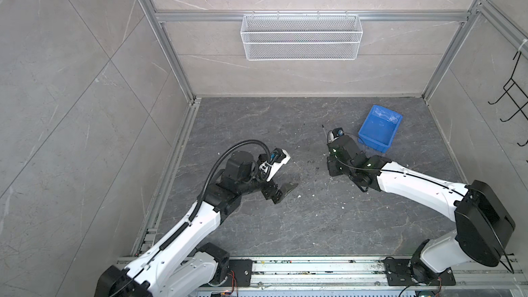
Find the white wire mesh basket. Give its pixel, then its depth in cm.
(261, 41), 90.1 cm
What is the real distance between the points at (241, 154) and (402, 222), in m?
0.611
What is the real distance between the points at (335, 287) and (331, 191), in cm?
29.7
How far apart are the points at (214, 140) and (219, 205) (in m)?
0.555
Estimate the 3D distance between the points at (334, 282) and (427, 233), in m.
0.353
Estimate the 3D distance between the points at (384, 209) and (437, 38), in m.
0.730
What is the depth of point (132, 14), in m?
0.838
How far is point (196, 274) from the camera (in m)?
0.571
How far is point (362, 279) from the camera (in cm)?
74.3
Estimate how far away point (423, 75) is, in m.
1.189
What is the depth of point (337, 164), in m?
0.763
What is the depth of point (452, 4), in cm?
92.8
